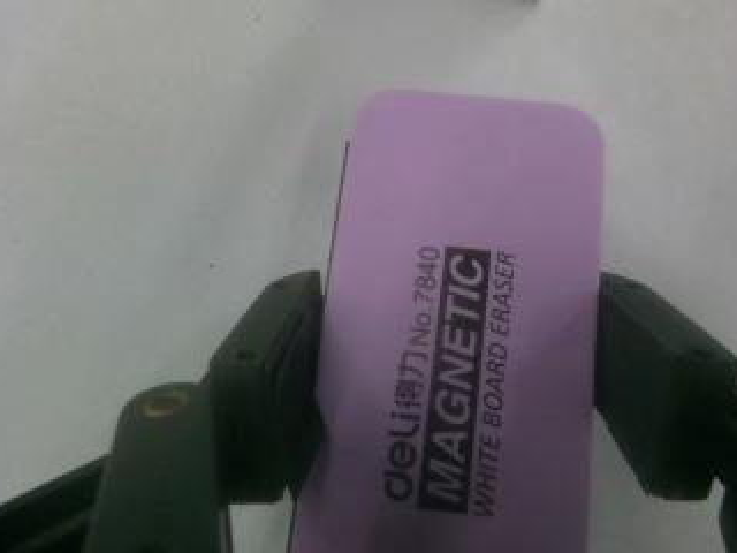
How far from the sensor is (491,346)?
7.7cm

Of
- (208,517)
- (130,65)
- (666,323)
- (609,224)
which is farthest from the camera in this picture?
(130,65)

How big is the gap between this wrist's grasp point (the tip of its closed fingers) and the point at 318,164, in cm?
5.1

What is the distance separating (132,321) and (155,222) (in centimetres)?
2.6

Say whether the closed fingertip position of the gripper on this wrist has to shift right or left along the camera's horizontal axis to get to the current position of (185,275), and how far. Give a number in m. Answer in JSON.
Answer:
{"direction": "left", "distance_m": 0.064}

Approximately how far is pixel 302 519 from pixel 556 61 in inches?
4.88

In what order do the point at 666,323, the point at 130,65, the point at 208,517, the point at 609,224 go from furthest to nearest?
1. the point at 130,65
2. the point at 609,224
3. the point at 666,323
4. the point at 208,517

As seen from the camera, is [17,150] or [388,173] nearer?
[388,173]

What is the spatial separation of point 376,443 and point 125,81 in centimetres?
12.2

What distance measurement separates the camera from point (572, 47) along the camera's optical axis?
13.0 centimetres

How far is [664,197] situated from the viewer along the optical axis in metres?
0.121

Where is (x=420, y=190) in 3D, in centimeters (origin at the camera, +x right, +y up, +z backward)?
(0.9, 1.4, -8.3)

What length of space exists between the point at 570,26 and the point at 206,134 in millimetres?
102

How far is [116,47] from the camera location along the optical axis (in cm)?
14.3

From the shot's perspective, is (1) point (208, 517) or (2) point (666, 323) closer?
(1) point (208, 517)

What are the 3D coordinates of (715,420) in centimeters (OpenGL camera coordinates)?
(4.7, -1.9, -6.4)

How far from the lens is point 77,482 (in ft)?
0.209

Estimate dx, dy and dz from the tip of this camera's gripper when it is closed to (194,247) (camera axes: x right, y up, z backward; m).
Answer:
(-0.062, 0.015, -0.019)

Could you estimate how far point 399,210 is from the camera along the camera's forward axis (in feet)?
0.271

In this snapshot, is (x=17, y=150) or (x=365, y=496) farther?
(x=17, y=150)

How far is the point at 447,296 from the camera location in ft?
0.260

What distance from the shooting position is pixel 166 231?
0.133 meters

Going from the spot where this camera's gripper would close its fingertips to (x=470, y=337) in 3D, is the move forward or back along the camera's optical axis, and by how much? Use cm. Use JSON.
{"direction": "back", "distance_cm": 3.5}

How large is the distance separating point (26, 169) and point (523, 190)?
0.429 feet

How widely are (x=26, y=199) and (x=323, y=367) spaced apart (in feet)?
0.352

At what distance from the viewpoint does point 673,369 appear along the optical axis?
0.063 metres

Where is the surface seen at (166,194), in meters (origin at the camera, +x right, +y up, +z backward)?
(-0.052, 0.021, -0.134)
